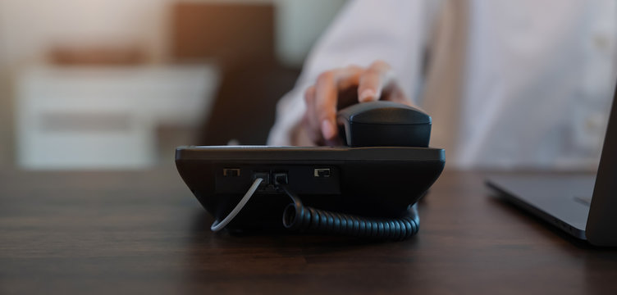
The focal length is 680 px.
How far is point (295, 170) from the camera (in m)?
0.46
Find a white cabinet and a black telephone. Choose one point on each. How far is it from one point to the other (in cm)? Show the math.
White cabinet: pixel (105, 112), depth ≈ 225.5 cm
Black telephone: pixel (323, 177), depth ≈ 46.3 cm
Gap in the image plane ≈ 69.9 cm
Depth gap = 225.5 − 46.3 = 179.2 cm
Straight-line distance = √(gap in the image plane² + depth gap²) = √(69.9² + 179.2²) = 192.4 cm
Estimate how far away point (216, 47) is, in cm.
235.2
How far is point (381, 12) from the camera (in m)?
1.05
